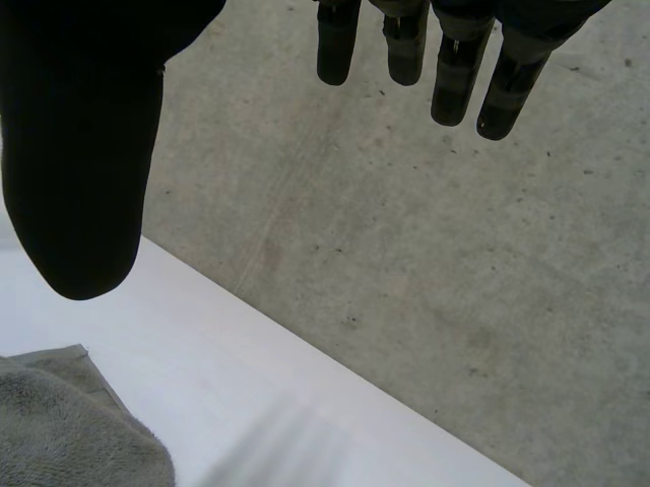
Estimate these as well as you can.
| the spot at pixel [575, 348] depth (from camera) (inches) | 23 |
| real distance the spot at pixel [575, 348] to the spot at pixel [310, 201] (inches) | 18 |
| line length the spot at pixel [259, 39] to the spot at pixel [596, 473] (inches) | 34 |
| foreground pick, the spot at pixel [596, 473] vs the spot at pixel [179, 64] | spot at pixel [596, 473] |
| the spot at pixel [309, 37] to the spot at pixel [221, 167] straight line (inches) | 11 |
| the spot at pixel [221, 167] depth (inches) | 29 |
